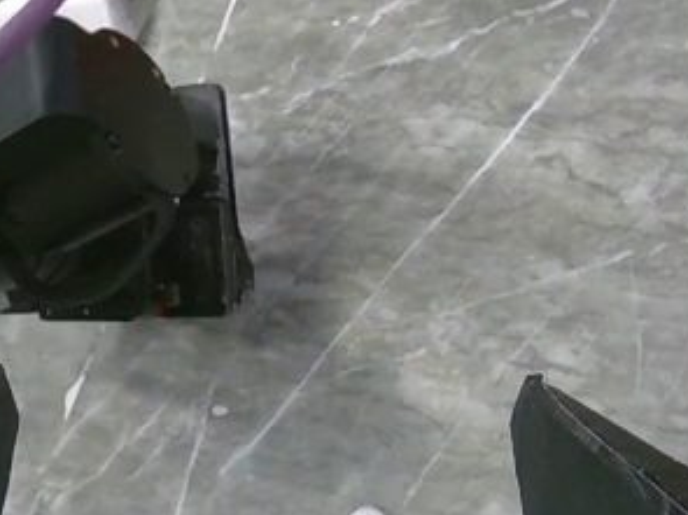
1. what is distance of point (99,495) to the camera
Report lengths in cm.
46
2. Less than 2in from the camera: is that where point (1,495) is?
No.
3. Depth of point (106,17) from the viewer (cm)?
36
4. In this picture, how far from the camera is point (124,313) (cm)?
39
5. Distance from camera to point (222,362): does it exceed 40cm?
Yes.
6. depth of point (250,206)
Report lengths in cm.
50
